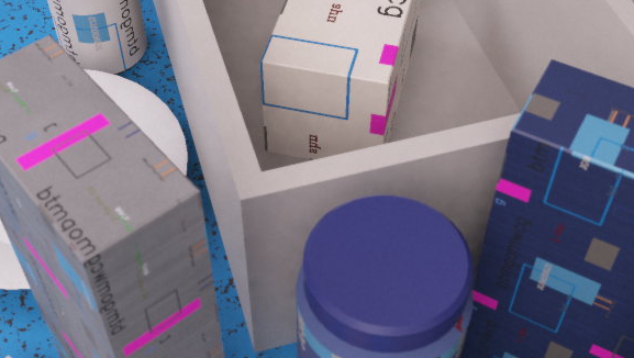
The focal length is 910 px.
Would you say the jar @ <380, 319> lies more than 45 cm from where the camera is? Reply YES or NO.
NO.
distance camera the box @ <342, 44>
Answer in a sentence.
It's about 47.2 cm away.
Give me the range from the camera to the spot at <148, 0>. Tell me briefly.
Maybe 60.7 cm.
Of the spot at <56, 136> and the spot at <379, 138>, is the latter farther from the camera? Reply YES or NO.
YES.
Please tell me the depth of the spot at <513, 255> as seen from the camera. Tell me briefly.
About 36.0 cm.
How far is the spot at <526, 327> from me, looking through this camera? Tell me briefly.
Looks like 39.0 cm.
